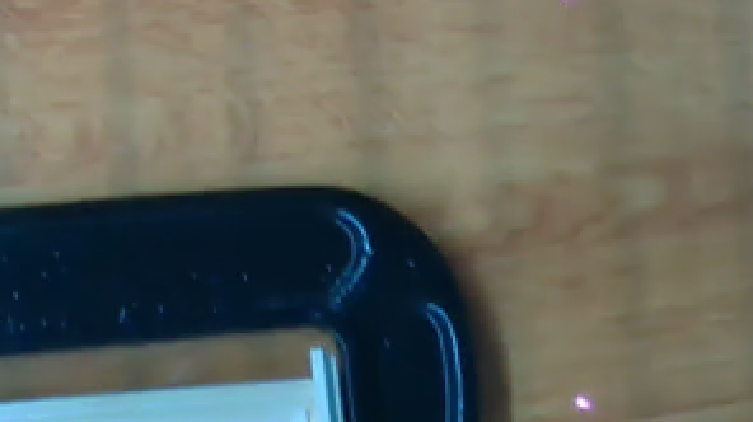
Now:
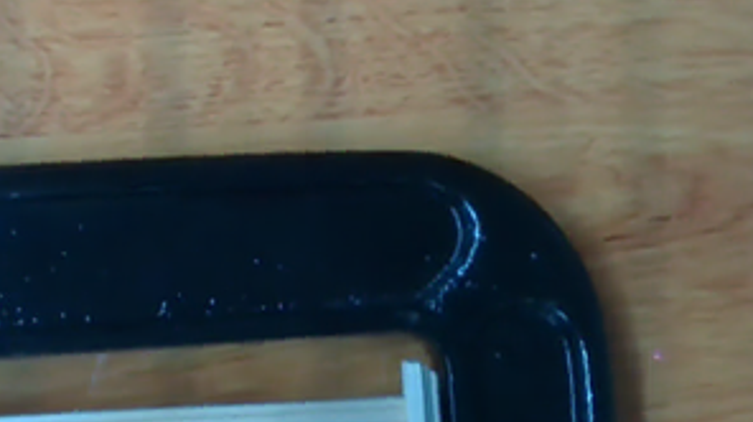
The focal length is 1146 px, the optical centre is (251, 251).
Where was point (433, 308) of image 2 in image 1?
[334, 308]
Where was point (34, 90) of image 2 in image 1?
[18, 149]
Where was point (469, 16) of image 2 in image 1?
[358, 79]
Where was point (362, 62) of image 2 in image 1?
[275, 117]
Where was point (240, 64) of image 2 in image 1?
[179, 123]
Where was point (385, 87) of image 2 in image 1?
[294, 137]
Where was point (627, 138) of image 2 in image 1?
[487, 170]
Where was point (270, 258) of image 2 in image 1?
[205, 272]
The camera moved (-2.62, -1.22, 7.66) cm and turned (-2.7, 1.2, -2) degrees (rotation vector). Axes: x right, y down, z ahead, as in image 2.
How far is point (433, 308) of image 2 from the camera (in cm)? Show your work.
In image 1: (334, 308)
Lens distortion: small
Corrected for the turn = (334, 308) rotated by (2.7, -1.2, 2) degrees = (309, 256)
Parallax in x = 309 − 433 = -124 px
Pixels from centre = 309 − 251 = 58 px
Depth = (focal length × move right − pixels from centre × move ahead) / parallax = (1146 × (-2.62) − 58 × 7.66) / (-124) = (-3002.52 − 444.28) / (-124) = -3446.8 / (-124) = 27.8 cm
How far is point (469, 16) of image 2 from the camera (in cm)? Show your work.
In image 1: (358, 79)
Lens distortion: small
Corrected for the turn = (358, 79) rotated by (2.7, -1.2, 2) degrees = (342, 27)
Parallax in x = 342 − 469 = -127 px
Pixels from centre = 342 − 251 = 91 px
Depth = (focal length × move right − pixels from centre × move ahead) / parallax = (1146 × (-2.62) − 91 × 7.66) / (-127) = (-3002.52 − 697.06) / (-127) = -3699.58 / (-127) = 29.1 cm
